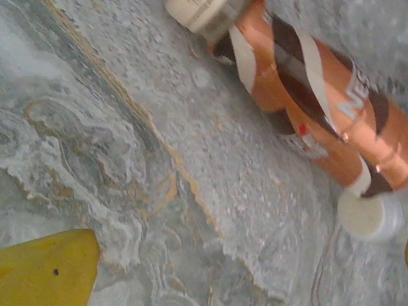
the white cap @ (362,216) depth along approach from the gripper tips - 9.6 centimeters
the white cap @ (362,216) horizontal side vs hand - right
